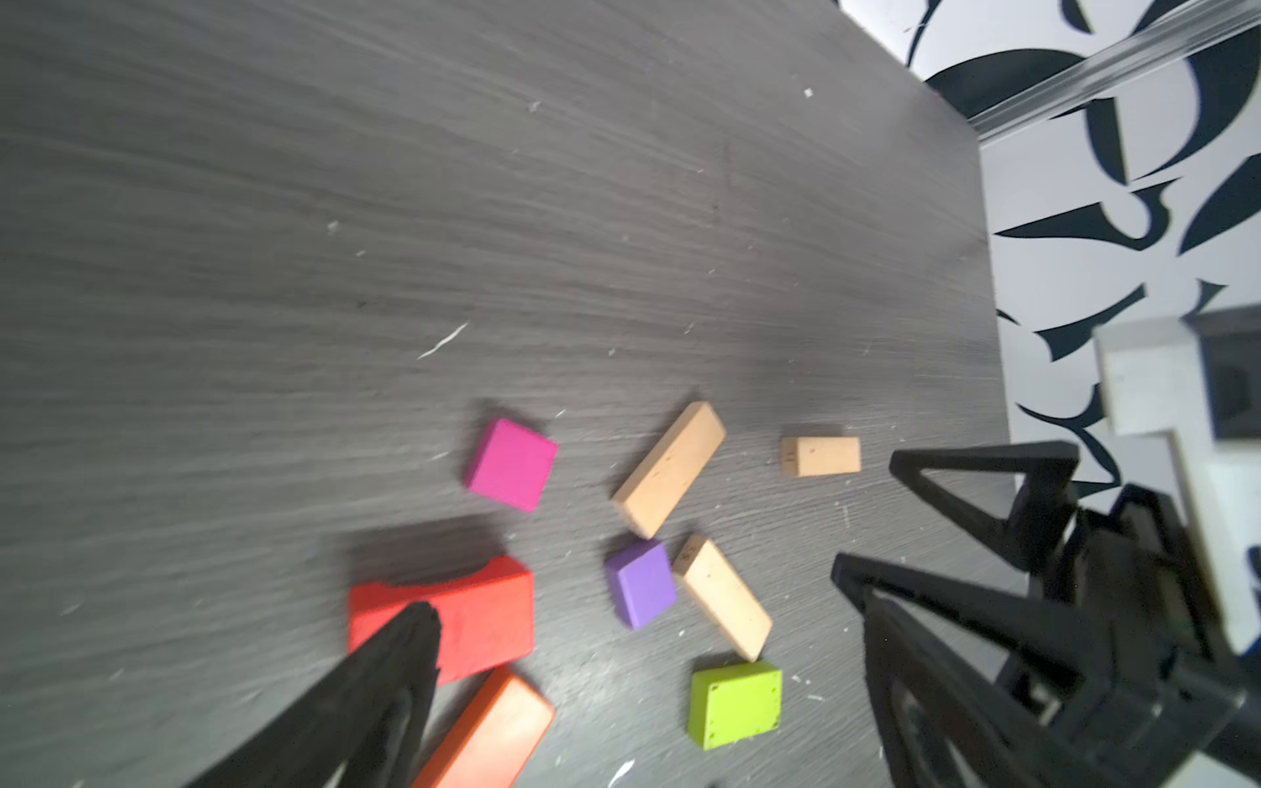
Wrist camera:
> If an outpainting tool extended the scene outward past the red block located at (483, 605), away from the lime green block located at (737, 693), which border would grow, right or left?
Left.
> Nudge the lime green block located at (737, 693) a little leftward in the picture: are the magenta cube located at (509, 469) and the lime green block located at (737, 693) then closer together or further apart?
Closer together.
